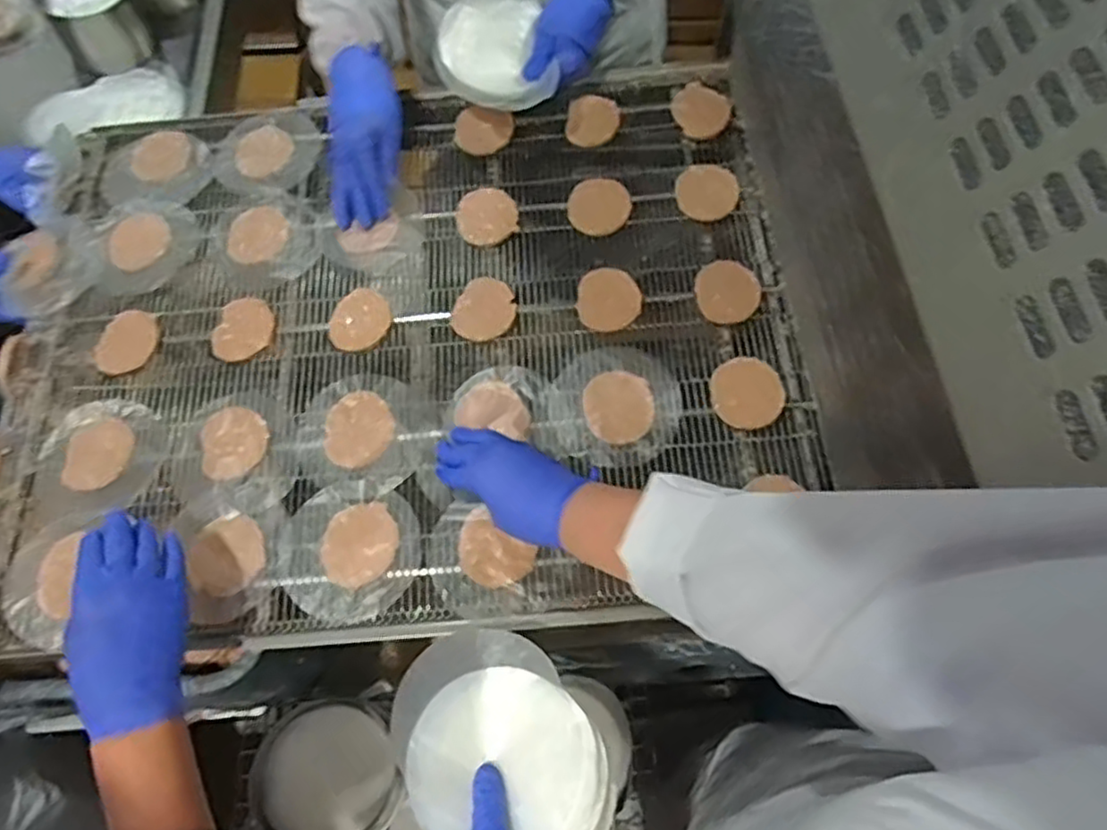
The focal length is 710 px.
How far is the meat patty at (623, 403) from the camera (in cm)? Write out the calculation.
Endpoints: (618, 370), (618, 446)
Actual size ≈ 7.1 cm
Size in pixels = 446 − 370 = 76 px
Depth = focal length × actual size / size in pixels = 710 × 7.1 / 76 = 66.3 cm
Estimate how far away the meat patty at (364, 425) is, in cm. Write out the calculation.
Endpoints: (358, 390), (358, 470)
Actual size ≈ 7.5 cm
Size in pixels = 470 − 390 = 80 px
Depth = focal length × actual size / size in pixels = 710 × 7.5 / 80 = 66.6 cm
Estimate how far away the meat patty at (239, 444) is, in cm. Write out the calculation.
Endpoints: (234, 406), (234, 480)
Actual size ≈ 7.0 cm
Size in pixels = 480 − 406 = 74 px
Depth = focal length × actual size / size in pixels = 710 × 7.0 / 74 = 67.2 cm
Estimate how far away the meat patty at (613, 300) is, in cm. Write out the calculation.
Endpoints: (576, 300), (642, 300)
Actual size ≈ 6.6 cm
Size in pixels = 642 − 576 = 66 px
Depth = focal length × actual size / size in pixels = 710 × 6.6 / 66 = 71.0 cm
